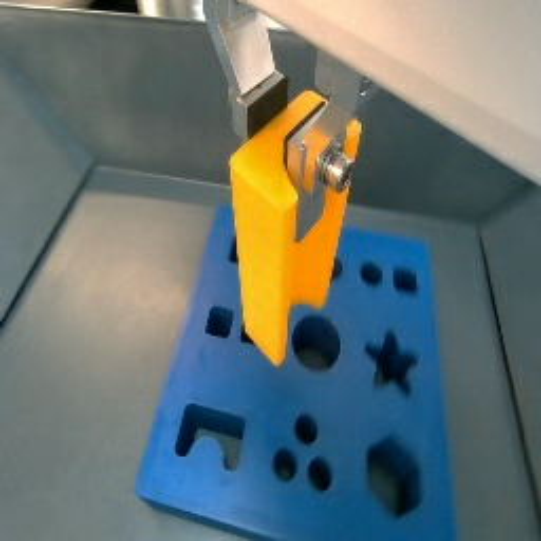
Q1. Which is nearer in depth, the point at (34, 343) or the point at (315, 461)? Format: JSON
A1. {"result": "point at (315, 461)"}

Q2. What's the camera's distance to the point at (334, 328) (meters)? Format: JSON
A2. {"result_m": 0.302}

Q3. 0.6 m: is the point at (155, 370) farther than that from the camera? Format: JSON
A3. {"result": false}

